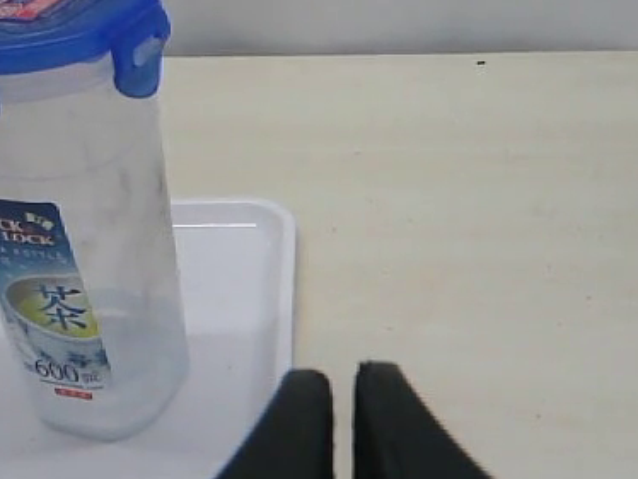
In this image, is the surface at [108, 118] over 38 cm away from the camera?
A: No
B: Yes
A
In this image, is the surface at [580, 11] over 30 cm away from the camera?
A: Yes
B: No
A
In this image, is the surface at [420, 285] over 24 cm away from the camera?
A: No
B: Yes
B
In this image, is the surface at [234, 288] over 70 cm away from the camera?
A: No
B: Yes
A
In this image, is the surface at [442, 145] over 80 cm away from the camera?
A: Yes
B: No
B
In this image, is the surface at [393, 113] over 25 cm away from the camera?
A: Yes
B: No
A
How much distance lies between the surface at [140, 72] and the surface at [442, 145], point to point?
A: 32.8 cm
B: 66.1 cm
A
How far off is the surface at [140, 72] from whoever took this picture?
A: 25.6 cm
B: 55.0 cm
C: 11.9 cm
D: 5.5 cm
A
